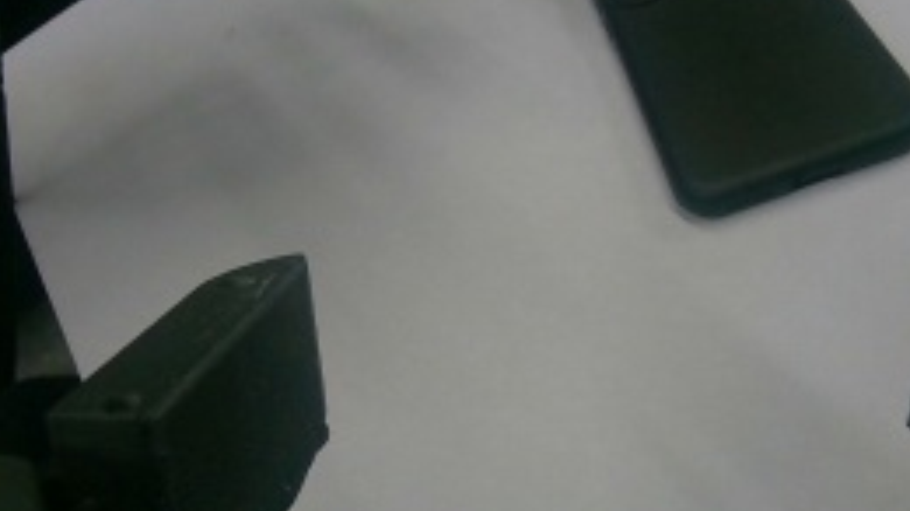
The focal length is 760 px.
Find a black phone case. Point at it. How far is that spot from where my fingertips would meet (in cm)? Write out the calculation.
Where the fingertips would meet: pixel (625, 355), depth ≈ 11.2 cm
Black phone case: pixel (782, 99), depth ≈ 23.6 cm
Forward = object depth - fingertip depth = 23.6 - 11.2 = 12.4 cm
Right of the fingertips ≈ 5.8 cm
Down from the fingertips ≈ -7.2 cm
Straight-line distance = √(forward² + right² + down²) = √(12.4² + 5.8² + (-7.2)²) = 15.5 cm
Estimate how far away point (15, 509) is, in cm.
6.1
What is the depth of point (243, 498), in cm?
7.7
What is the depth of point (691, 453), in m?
0.190
